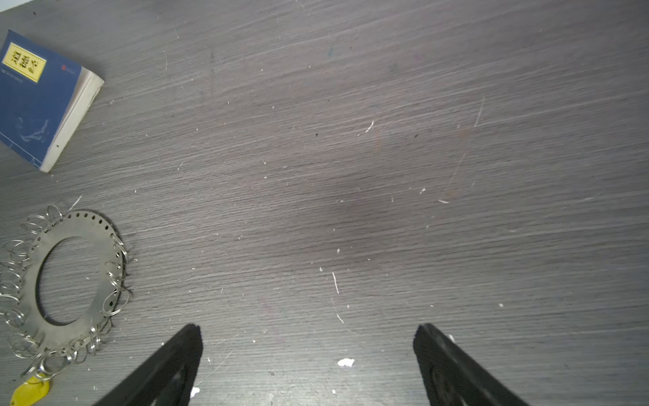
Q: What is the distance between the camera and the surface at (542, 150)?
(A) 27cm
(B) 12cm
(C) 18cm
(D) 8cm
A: (C) 18cm
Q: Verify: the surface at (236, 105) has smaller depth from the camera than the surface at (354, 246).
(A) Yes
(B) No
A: (B) No
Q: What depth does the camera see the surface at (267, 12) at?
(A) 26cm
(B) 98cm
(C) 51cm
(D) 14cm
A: (A) 26cm
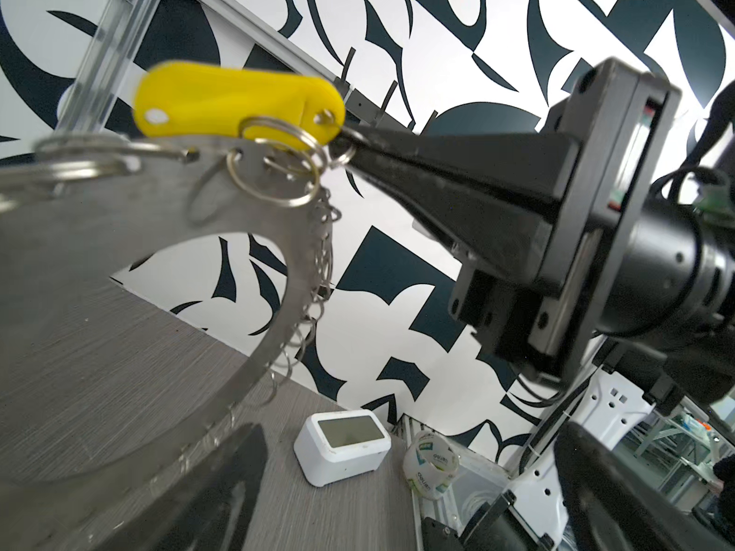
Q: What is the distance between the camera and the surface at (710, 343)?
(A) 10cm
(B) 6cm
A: (A) 10cm
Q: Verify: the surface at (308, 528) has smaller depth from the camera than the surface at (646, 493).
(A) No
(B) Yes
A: (A) No
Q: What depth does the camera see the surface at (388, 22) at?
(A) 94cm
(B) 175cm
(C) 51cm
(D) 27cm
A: (C) 51cm
